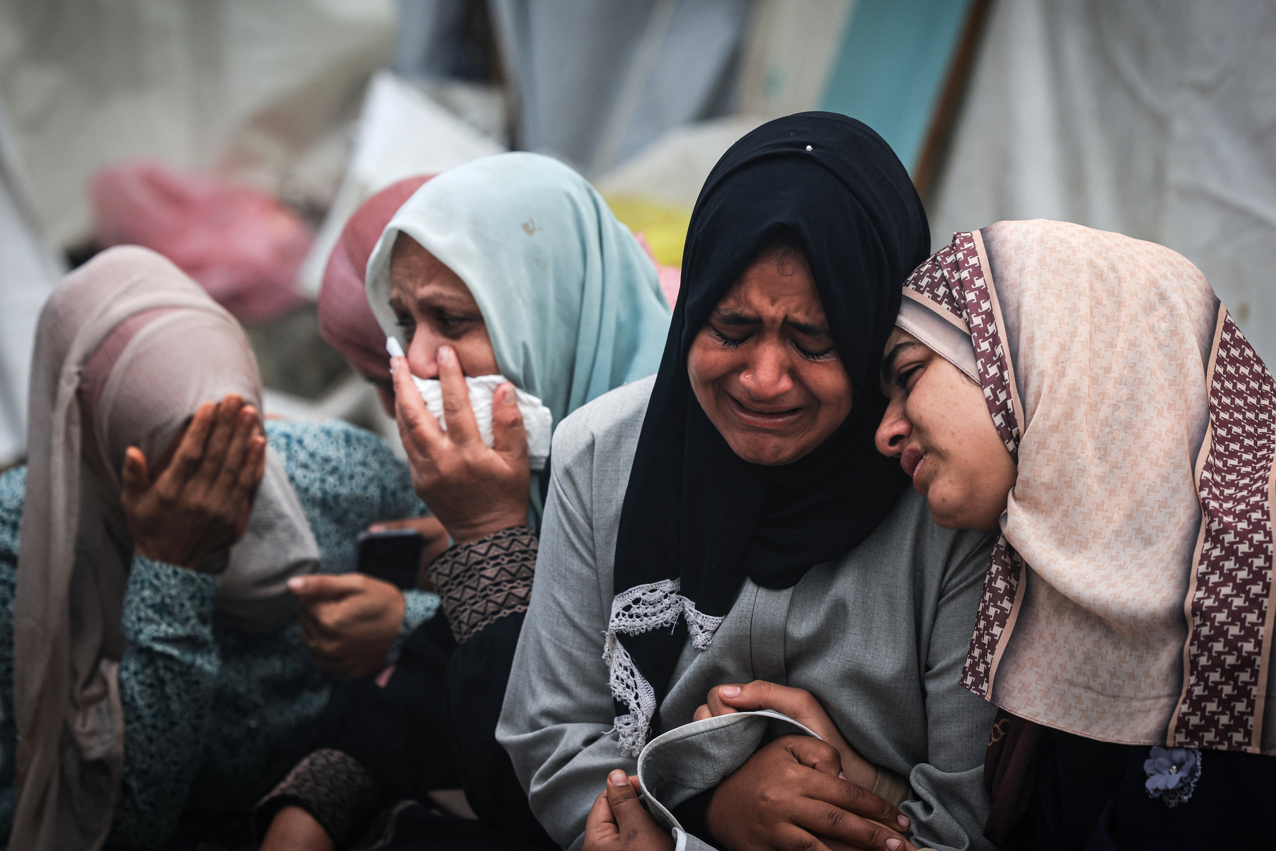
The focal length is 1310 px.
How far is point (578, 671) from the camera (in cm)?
96.0
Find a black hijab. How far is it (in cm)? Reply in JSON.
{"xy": [689, 454], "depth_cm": 90.2}
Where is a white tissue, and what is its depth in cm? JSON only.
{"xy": [484, 409], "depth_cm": 107.3}
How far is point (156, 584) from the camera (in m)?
1.088
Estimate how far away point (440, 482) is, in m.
1.050
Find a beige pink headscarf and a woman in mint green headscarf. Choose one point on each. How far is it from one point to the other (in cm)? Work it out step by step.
Beige pink headscarf: pixel (352, 290), depth ~ 124.0 cm
Woman in mint green headscarf: pixel (522, 283), depth ~ 106.8 cm
Offset across the image ~ 17.6 cm
Depth offset = 124.0 - 106.8 = 17.2 cm
Total distance = sqrt(offset across the image**2 + depth offset**2) = sqrt(17.6**2 + 17.2**2) = 24.6 cm
